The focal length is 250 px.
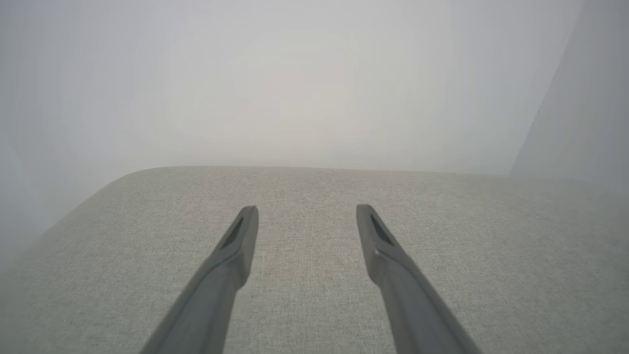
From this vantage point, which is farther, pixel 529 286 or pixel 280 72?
pixel 280 72

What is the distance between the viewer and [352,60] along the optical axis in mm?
550

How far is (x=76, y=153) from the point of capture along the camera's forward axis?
1.968ft

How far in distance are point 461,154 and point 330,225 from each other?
0.55 m

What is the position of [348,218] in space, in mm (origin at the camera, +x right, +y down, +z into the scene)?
(46, 56, 336)

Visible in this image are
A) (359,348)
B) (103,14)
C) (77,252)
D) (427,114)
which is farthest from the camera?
(427,114)

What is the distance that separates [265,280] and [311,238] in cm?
7.5

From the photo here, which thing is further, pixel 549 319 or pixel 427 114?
pixel 427 114

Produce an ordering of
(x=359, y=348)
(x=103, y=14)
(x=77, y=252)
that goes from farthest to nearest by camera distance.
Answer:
(x=103, y=14), (x=77, y=252), (x=359, y=348)

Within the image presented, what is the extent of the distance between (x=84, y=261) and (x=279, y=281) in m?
0.23

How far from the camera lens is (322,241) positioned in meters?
0.30

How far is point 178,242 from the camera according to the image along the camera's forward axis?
0.960 ft

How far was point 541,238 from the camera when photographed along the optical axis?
32.1 centimetres

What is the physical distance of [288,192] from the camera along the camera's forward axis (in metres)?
0.40

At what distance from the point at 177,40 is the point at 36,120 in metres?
0.41

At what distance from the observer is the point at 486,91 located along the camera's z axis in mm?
612

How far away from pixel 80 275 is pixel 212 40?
0.47 metres

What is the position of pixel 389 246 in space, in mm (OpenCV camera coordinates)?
(24, 22, 80)

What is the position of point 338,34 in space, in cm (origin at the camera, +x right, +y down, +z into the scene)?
(5.2, -30.5, 51.6)

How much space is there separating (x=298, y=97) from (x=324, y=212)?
33.7cm

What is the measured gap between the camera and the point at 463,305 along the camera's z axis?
23.4 cm

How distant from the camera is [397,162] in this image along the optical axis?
0.69 meters
